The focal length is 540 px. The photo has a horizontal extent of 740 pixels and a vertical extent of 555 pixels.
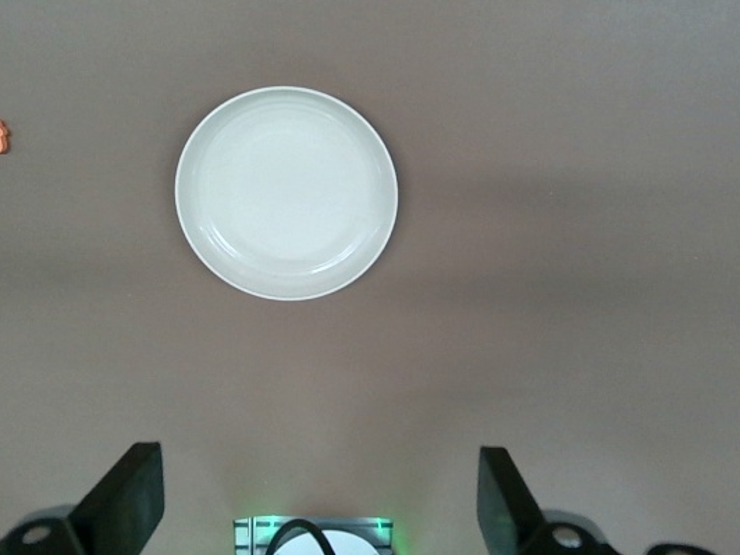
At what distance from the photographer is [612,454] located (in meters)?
0.664

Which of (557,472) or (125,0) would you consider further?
(557,472)

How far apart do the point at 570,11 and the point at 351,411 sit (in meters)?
0.453

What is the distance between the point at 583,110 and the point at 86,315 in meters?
0.522

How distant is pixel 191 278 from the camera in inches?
20.89

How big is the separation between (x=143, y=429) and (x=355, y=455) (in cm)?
24.1

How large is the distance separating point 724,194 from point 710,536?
0.487 meters

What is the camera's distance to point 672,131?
507 mm

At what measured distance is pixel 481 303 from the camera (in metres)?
0.566

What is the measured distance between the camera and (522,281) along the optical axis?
559 millimetres

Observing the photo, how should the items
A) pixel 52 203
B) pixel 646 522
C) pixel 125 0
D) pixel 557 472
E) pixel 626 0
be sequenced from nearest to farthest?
1. pixel 125 0
2. pixel 626 0
3. pixel 52 203
4. pixel 557 472
5. pixel 646 522

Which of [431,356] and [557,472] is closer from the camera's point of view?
[431,356]

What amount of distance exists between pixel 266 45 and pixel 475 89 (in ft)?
0.613

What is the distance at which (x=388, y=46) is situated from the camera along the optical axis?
458 millimetres

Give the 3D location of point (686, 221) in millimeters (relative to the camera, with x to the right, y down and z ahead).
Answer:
(321, -57, 546)

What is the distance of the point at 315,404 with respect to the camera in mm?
602

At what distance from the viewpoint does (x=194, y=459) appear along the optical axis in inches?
24.47

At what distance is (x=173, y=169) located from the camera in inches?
19.13

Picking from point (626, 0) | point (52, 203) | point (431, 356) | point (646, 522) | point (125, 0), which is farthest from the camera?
point (646, 522)

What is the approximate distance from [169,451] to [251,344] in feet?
0.568

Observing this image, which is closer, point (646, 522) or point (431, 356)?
point (431, 356)

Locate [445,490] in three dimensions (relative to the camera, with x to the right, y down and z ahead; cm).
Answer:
(9.3, 26.1, 66.8)

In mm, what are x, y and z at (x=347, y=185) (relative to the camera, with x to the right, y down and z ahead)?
(-22, -85, 498)
